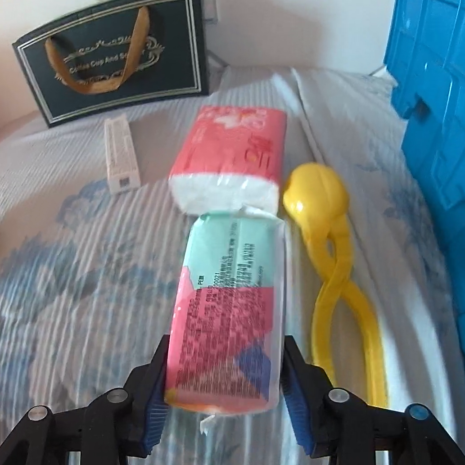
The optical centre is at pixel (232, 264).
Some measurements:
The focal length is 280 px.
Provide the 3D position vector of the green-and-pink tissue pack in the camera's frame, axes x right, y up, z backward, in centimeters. (0.2, -0.7, -10.3)
